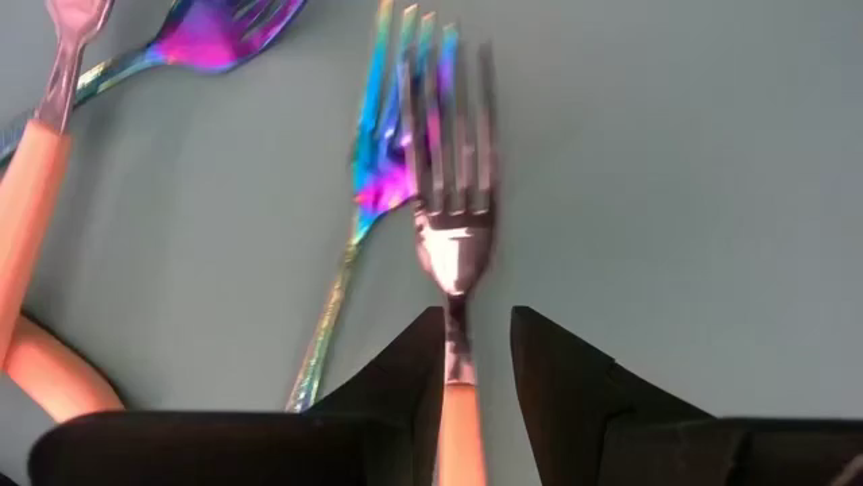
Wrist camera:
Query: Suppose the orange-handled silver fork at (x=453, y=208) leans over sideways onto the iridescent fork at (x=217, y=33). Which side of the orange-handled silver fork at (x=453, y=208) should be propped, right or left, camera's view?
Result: Left
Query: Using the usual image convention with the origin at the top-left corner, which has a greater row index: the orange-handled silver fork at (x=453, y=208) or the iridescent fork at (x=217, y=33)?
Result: The orange-handled silver fork
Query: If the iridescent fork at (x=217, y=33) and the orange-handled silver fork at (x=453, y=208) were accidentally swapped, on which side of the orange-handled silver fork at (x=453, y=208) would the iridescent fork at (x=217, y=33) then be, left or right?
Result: Right
